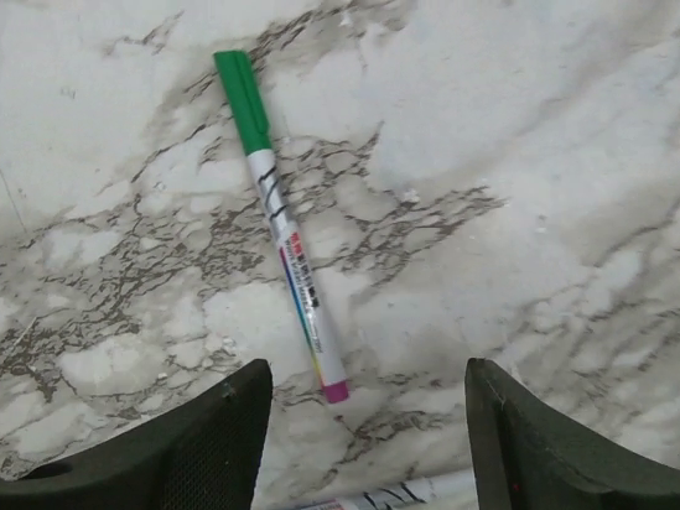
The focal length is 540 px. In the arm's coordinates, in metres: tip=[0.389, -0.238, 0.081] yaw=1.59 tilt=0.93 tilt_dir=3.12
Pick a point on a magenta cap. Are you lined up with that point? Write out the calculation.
Magenta cap: at (337, 393)
Going straight down, the gripper lands at: (367, 358)
Error right in the picture ~ -0.012 m
Error up in the picture ~ -0.013 m
Picture right, in the arm's axes = (cos(yaw), sin(yaw)) = (cos(1.59), sin(1.59)) = (-0.019, 1.000)
Picture up, in the arm's axes = (-sin(yaw), cos(yaw)) = (-1.000, -0.019)
Move = error right * picture right + error up * picture up = -0.012 * (-0.019, 1.000) + (-0.013) * (-1.000, -0.019) = (0.013, -0.012) m
Target = tip + move = (0.389, -0.238) + (0.013, -0.012) = (0.402, -0.250) m
Distance to move = sqrt(0.013**2 + (-0.012)**2) = 0.018 m
Lined up (within 0.02 m)? 0.018 < 0.02, so yes
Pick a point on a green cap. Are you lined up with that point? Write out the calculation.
Green cap: at (231, 61)
Going straight down, the gripper lands at: (367, 358)
Error right in the picture ~ -0.052 m
Error up in the picture ~ 0.112 m
Picture right, in the arm's axes = (cos(yaw), sin(yaw)) = (cos(1.59), sin(1.59)) = (-0.019, 1.000)
Picture up, in the arm's axes = (-sin(yaw), cos(yaw)) = (-1.000, -0.019)
Move = error right * picture right + error up * picture up = -0.052 * (-0.019, 1.000) + 0.112 * (-1.000, -0.019) = (-0.111, -0.054) m
Target = tip + move = (0.389, -0.238) + (-0.111, -0.054) = (0.278, -0.292) m
Distance to move = sqrt((-0.111)**2 + (-0.054)**2) = 0.123 m
Lined up (within 0.02 m)? 0.123 >= 0.02, so no
